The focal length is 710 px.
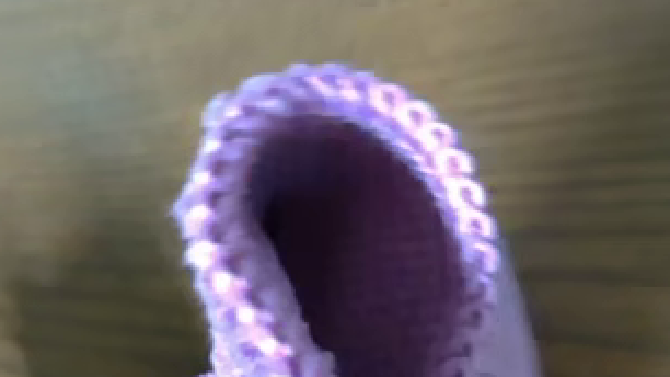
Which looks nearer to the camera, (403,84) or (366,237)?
(366,237)

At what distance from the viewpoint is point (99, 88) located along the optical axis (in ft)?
0.982

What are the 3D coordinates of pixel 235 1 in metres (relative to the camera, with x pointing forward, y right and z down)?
(0.280, -0.039, -0.071)

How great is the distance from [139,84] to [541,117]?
161 mm

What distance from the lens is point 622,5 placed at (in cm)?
21.3

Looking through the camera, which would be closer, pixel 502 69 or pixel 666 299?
pixel 666 299

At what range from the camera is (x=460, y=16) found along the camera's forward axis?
0.235 meters

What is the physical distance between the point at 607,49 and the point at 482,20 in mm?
40

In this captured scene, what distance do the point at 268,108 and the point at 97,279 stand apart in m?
0.211

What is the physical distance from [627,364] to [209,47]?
18.6 cm

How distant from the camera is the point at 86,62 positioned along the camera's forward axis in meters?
0.308

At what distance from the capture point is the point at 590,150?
0.204 meters

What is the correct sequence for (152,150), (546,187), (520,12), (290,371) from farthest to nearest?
1. (152,150)
2. (520,12)
3. (546,187)
4. (290,371)

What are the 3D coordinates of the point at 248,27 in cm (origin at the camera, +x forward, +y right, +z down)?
(27.3, -3.3, -6.0)

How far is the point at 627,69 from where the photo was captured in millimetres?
206

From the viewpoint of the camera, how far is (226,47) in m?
0.275

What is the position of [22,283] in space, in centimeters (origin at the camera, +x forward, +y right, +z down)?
(28.8, -12.9, 3.9)

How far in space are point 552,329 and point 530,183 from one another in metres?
0.043

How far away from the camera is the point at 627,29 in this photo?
21.0 cm

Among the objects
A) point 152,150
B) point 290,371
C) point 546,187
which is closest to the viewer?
point 290,371

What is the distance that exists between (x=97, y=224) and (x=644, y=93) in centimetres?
19.9

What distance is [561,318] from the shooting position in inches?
7.61

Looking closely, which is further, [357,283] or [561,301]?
[561,301]
